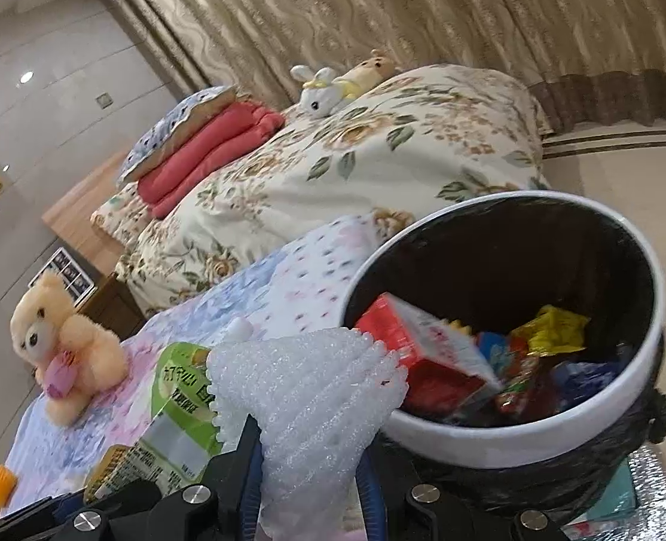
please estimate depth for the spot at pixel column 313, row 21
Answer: Approx. 1.54 meters
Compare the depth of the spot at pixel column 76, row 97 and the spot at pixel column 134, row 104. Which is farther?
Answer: The spot at pixel column 134, row 104
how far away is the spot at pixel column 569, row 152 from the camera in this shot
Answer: Approx. 1.24 meters
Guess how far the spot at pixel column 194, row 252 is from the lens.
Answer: Approx. 1.12 meters
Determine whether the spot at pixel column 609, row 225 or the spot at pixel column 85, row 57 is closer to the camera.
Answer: The spot at pixel column 609, row 225
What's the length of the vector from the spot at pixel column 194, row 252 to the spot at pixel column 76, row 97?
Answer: Approx. 1.44 meters
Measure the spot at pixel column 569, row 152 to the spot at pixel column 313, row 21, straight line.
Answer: Approx. 1.31 meters
